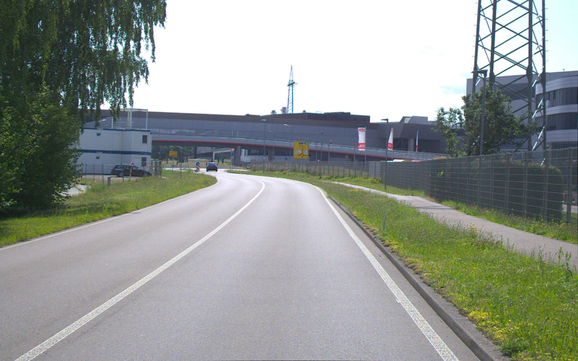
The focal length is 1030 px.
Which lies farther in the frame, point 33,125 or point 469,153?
point 469,153

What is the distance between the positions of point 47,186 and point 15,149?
24.9 feet

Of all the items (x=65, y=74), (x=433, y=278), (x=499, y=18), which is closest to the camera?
(x=433, y=278)

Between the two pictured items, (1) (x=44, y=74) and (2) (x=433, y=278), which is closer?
(2) (x=433, y=278)

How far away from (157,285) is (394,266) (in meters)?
3.98

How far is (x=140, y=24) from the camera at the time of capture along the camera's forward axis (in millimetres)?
35864

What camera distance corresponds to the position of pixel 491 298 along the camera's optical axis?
1062 centimetres

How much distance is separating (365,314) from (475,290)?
50.5 inches

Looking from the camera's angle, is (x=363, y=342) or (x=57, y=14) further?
(x=57, y=14)

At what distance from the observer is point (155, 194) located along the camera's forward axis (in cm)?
4298

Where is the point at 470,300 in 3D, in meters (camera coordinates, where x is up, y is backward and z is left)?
(-1.24, -10.40, -1.85)

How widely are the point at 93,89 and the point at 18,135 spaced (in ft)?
39.5

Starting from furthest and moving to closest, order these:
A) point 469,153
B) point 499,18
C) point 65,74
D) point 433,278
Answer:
point 499,18
point 469,153
point 65,74
point 433,278

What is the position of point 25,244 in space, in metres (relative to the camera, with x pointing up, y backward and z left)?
(-1.27, -19.38, 4.91)

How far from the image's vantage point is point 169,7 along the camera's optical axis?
39.3m

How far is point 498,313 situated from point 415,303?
203cm

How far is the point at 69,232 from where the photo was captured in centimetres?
2287

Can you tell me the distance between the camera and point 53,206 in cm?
3132

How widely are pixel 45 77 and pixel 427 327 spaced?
2897cm

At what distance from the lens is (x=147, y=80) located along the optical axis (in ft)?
138

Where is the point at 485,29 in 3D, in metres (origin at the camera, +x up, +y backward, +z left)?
(8.76, -61.49, -11.84)

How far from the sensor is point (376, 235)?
72.7 ft

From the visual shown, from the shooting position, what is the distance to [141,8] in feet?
123
